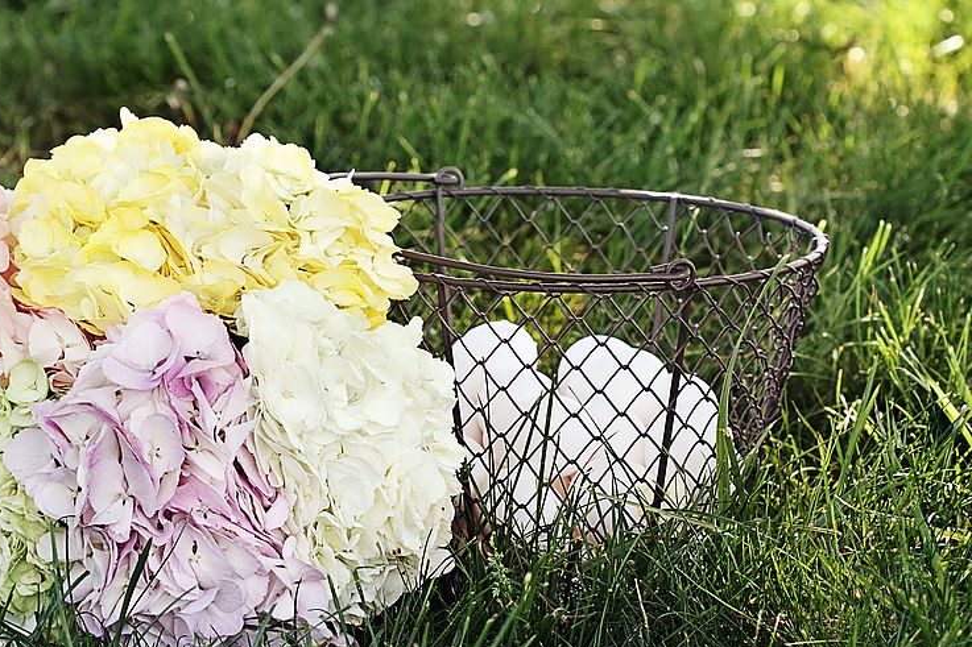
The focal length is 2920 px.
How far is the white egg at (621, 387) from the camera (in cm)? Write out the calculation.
Endpoints: (562, 358), (668, 402)
Physical size ≈ 5.9 cm
Size in pixels = √((668 − 562)² + (402 − 358)²) = 115 px
Distance = focal length × physical size / size in pixels = 2920 × 5.9 / 115 = 149.8 cm
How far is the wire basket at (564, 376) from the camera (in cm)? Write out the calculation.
Endpoints: (393, 309), (807, 309)
Physical size ≈ 20.8 cm
Size in pixels = 807 − 393 = 414 px
Distance = focal length × physical size / size in pixels = 2920 × 20.8 / 414 = 146.7 cm
